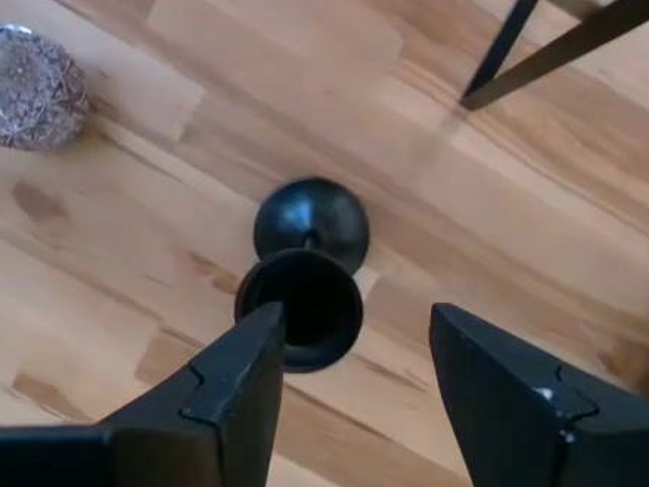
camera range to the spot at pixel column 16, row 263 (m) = 0.288
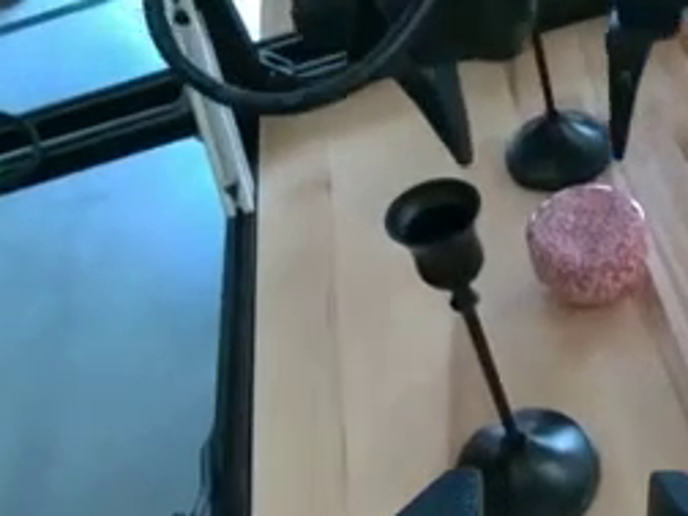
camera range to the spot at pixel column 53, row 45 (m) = 2.982
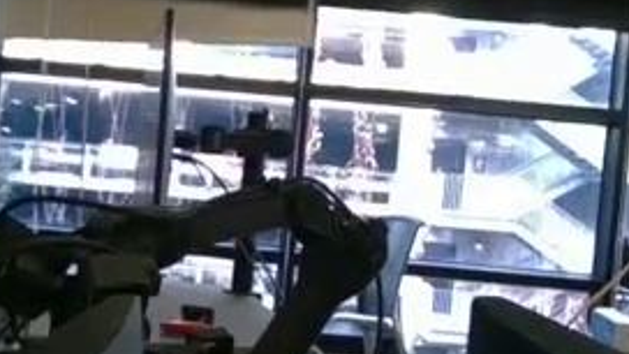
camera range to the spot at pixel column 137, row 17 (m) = 3.604
